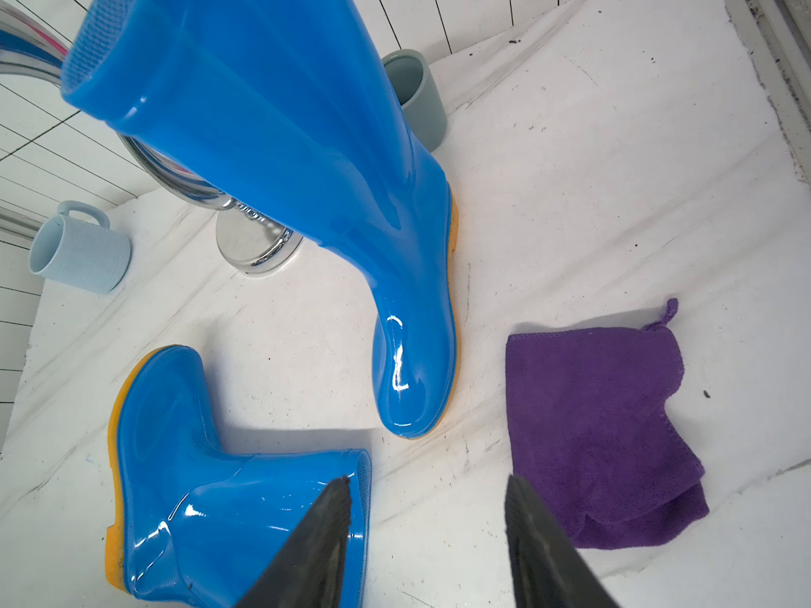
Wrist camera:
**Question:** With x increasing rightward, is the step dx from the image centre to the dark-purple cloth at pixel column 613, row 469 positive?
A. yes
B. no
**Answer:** A.

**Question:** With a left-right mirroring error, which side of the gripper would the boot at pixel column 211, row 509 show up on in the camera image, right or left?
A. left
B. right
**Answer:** B.

